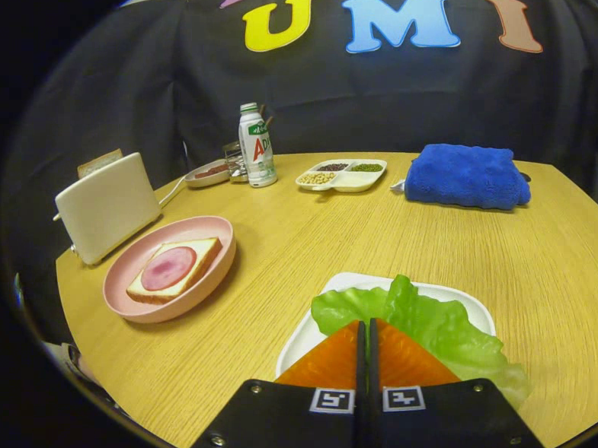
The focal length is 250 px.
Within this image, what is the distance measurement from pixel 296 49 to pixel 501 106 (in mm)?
662

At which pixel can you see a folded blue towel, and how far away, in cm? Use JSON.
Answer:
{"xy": [467, 176], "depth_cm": 27.1}

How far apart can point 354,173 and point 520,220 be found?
0.985ft

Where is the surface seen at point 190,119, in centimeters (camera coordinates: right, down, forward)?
(-53.6, -52.1, 94.0)

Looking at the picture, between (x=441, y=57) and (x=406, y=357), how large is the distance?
0.751 m

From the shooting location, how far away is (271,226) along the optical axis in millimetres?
352

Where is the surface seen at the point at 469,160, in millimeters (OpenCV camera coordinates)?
(243, -109, 283)

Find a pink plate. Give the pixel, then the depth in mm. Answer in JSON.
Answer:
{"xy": [213, 227], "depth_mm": 351}

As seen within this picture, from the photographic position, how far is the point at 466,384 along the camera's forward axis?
5.1 cm

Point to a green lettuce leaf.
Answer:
[426, 317]

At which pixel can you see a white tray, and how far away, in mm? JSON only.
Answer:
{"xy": [350, 281], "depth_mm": 208}

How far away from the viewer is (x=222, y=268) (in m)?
0.236

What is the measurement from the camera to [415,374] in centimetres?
7.3

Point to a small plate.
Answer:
(207,172)

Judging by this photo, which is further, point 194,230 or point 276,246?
point 194,230

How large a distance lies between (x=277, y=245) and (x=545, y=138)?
0.784 m

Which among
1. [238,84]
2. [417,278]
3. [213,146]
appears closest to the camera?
[417,278]

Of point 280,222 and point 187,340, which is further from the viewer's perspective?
point 280,222

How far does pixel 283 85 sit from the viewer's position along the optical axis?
0.687 metres

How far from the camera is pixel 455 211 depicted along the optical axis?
0.284m

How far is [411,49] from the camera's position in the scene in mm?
453

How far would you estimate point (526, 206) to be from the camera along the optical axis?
249mm

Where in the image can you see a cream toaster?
(108, 205)
